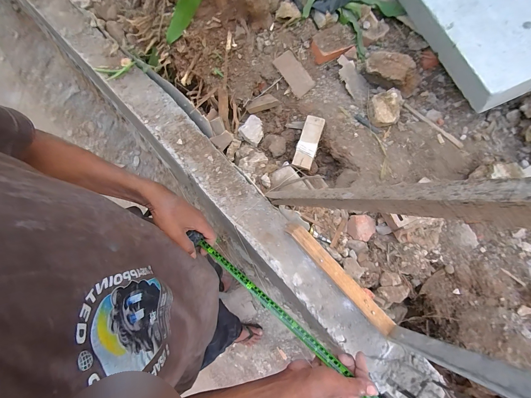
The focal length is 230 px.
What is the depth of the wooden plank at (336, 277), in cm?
64.2
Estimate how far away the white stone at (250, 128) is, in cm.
83.0
